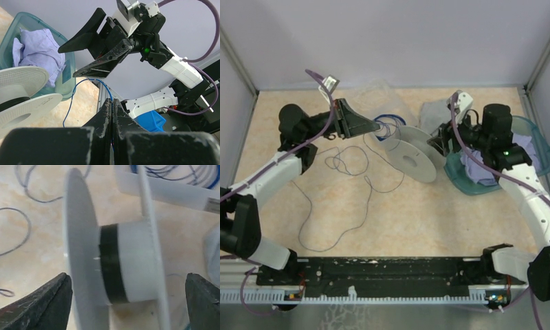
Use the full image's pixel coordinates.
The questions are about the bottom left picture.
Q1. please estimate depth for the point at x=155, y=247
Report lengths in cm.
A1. 21.1

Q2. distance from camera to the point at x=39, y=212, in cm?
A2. 44.8

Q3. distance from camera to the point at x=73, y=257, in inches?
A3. 8.4

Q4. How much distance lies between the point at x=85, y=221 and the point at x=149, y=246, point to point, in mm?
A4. 61

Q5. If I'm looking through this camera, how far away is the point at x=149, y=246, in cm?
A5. 25.7

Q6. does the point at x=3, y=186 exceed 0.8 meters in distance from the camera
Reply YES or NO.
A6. NO

